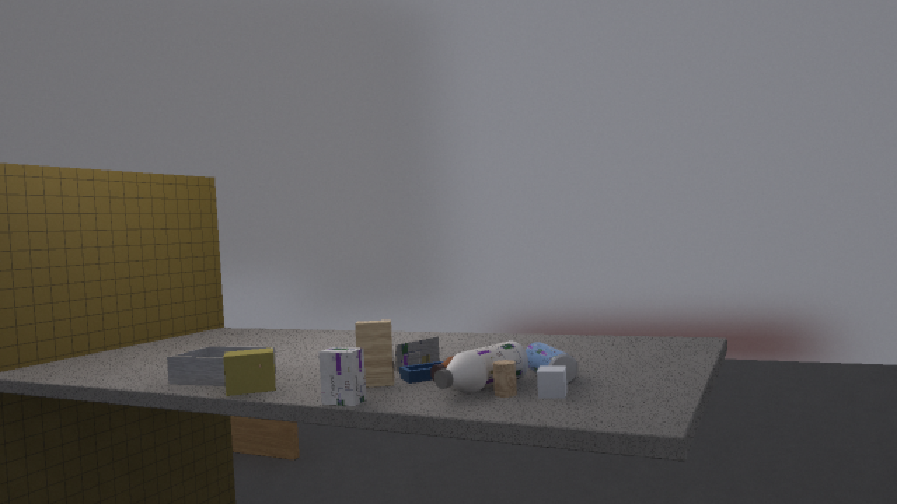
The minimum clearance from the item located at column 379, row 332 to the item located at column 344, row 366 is 0.073 m.
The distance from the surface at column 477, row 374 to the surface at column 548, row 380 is 0.113 m.
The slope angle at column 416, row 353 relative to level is 90°.
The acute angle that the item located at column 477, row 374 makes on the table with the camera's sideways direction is 44°.
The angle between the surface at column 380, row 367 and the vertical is 0°.
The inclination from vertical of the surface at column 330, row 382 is 0°.
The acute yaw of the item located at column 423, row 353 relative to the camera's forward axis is 47°.
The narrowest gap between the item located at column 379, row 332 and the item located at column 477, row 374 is 0.117 m.
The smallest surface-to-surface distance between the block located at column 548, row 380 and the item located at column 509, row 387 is 0.036 m.
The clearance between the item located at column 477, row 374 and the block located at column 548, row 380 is 0.059 m.
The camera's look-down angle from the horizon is 2°.
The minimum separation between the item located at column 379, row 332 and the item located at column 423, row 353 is 0.091 m.
